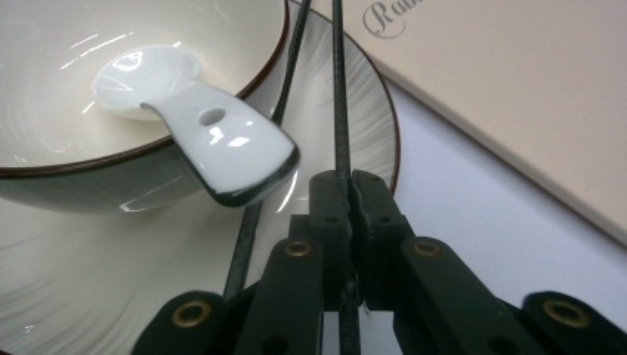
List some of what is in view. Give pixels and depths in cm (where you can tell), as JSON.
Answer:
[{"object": "white spoon", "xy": [200, 124], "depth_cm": 6.4}, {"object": "black chopstick", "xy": [337, 89]}]

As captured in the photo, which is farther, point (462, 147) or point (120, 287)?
point (462, 147)

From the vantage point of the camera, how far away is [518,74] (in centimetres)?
20.5

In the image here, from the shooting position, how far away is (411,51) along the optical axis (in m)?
0.206

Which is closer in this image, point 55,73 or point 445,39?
point 55,73

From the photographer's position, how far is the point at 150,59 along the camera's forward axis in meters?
0.137

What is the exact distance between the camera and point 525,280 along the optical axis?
5.71 inches

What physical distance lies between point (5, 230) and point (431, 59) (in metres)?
0.229

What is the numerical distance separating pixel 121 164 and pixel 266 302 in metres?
0.046

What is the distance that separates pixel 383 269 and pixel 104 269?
0.108m

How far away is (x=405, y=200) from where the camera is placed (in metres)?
0.157

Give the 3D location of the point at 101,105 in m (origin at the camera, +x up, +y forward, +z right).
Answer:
(0.029, 0.127, -0.085)

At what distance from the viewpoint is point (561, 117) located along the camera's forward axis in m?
0.192

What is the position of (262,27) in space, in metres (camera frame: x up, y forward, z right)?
(0.055, 0.116, -0.019)

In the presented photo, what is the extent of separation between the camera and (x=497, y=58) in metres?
0.210

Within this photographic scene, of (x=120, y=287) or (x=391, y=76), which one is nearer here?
(x=120, y=287)

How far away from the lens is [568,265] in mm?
150

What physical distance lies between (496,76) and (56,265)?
24.8 cm
